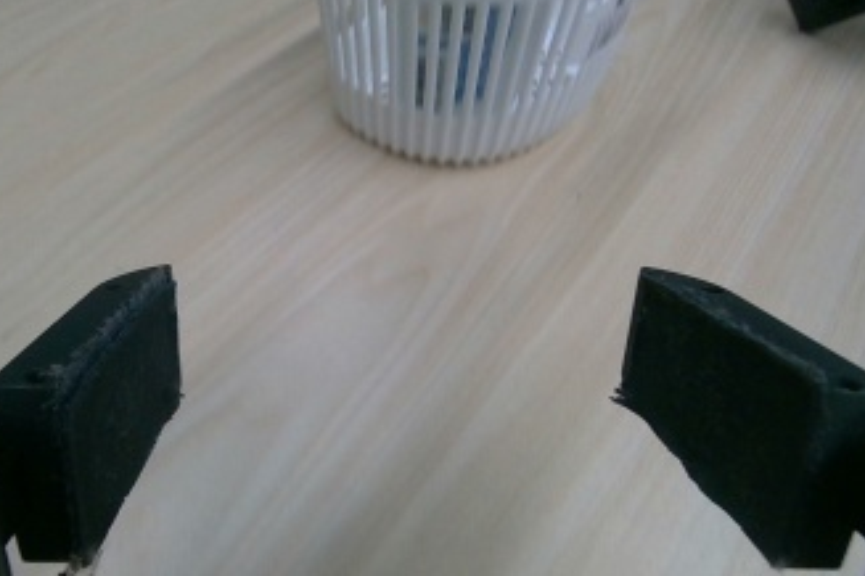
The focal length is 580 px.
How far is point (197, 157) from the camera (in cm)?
27.7
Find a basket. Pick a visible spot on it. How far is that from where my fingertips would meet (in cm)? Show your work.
Where the fingertips would meet: at (401, 297), depth ≈ 11.4 cm
Basket: at (474, 27), depth ≈ 20.3 cm
Ahead = object depth - fingertip depth = 20.3 - 11.4 = 8.9 cm
Right of the fingertips ≈ 3.4 cm
Down from the fingertips ≈ -9.0 cm
Distance = √(ahead² + right² + down²) = √(8.9² + 3.4² + (-9.0)²) = 13.1 cm
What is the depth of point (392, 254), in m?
0.24
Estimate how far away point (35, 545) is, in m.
0.07
